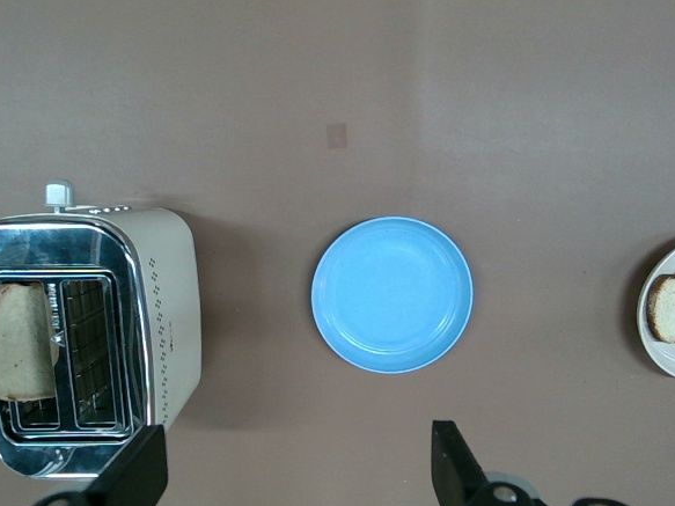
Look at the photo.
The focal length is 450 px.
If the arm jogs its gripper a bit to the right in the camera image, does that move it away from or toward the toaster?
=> away from
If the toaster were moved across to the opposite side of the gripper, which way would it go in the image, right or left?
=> right
